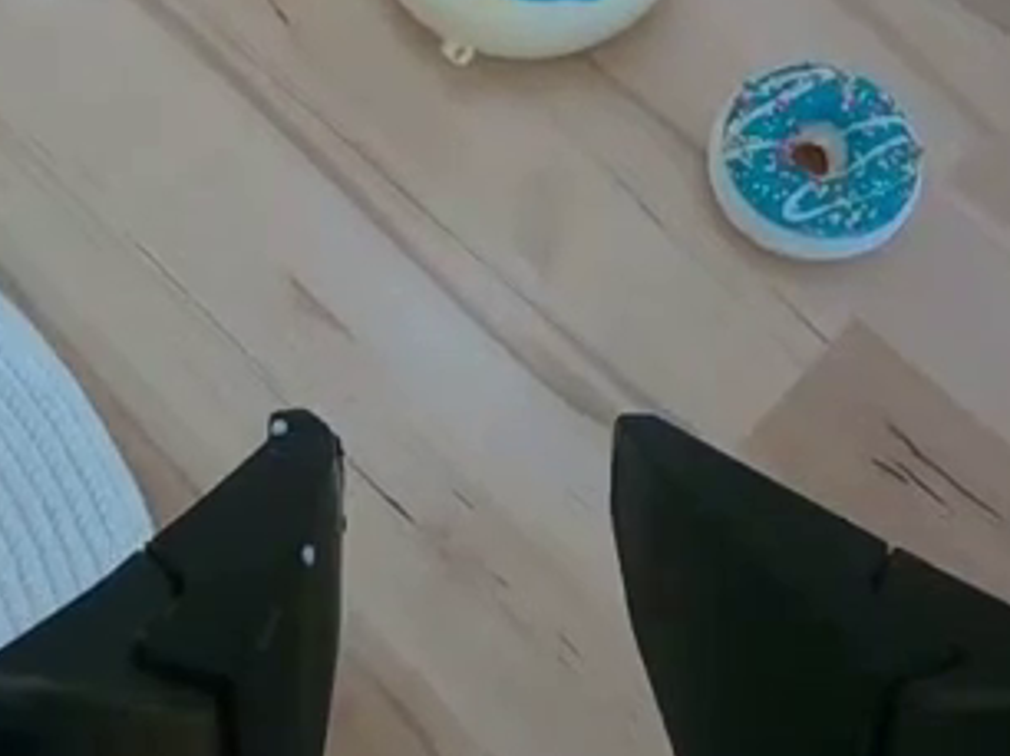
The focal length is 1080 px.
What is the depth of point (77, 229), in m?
0.28
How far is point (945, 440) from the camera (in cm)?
24.5
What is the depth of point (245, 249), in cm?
27.5
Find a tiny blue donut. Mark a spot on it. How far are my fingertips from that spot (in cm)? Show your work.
Where the fingertips would meet: pixel (477, 457), depth ≈ 10.9 cm
Tiny blue donut: pixel (816, 150), depth ≈ 25.5 cm
Ahead = object depth - fingertip depth = 25.5 - 10.9 = 14.6 cm
Right of the fingertips ≈ 9.5 cm
Down from the fingertips ≈ -4.8 cm
Distance = sqrt(ahead^2 + right^2 + down^2) = sqrt(14.6^2 + 9.5^2 + (-4.8)^2) = 18.1 cm
